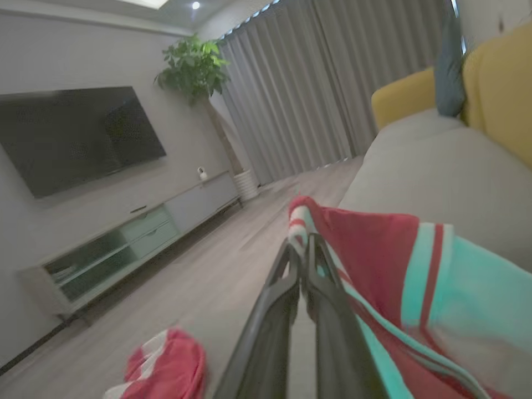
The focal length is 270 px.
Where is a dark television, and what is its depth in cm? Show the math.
Pixel: (75, 134)
Opposite edges: (58, 91), (88, 180)
Size in pixels = √((88 - 58)² + (180 - 91)²) = 94 px
Actual size ≈ 72.3 cm
Distance from the camera = focal length · actual size / size in pixels = 270 · 72.3 / 94 = 207.7 cm
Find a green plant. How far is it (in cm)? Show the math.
Pixel: (193, 75)
Opposite edges: (158, 83), (221, 58)
Size in pixels = √((221 - 158)² + (83 - 58)²) = 68 px
Actual size ≈ 77.6 cm
Distance from the camera = focal length · actual size / size in pixels = 270 · 77.6 / 68 = 308.1 cm
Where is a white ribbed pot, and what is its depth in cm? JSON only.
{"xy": [247, 186], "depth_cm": 352.7}
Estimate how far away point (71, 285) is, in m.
1.734
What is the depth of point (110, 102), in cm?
238.7
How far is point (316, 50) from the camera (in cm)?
327.0
